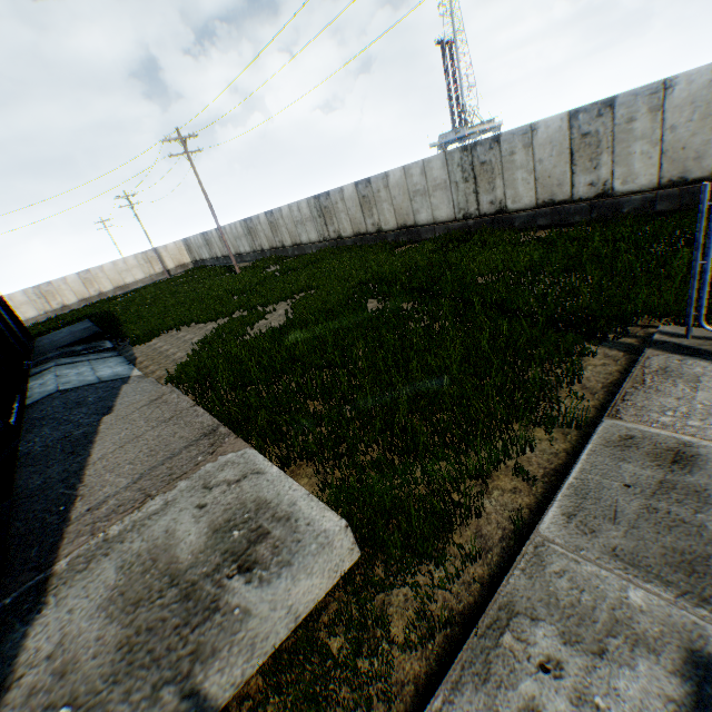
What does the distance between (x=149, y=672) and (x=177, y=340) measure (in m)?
13.8

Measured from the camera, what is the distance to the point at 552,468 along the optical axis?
14.0ft

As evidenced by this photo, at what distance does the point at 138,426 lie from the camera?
698cm

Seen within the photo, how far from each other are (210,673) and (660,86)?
15.9 metres

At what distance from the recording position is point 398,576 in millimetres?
3650

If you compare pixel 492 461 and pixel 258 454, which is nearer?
pixel 492 461

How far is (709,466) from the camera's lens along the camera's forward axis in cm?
356

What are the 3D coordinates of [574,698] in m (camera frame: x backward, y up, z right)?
(-2.41, -2.32, 1.48)

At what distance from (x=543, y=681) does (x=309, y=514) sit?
2.31m

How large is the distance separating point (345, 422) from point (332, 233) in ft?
65.9

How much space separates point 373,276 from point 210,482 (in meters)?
10.9

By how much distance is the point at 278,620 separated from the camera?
10.5 feet

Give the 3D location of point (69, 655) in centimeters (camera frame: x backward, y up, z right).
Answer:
(-316, -266, -254)

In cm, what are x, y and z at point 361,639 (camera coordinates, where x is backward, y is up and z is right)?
(-313, -249, 4)

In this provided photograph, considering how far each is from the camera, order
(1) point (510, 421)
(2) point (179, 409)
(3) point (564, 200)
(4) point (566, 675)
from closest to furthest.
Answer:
(4) point (566, 675), (1) point (510, 421), (2) point (179, 409), (3) point (564, 200)

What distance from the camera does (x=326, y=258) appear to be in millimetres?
21281

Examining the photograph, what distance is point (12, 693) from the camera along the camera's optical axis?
3.01 metres

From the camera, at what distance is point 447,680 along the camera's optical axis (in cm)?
268

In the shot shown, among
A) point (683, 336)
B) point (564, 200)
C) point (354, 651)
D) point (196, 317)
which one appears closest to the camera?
point (354, 651)

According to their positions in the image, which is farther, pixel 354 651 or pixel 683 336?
pixel 683 336

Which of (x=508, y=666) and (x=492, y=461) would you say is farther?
(x=492, y=461)

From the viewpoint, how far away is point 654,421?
4.24 meters

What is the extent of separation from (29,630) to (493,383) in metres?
6.30
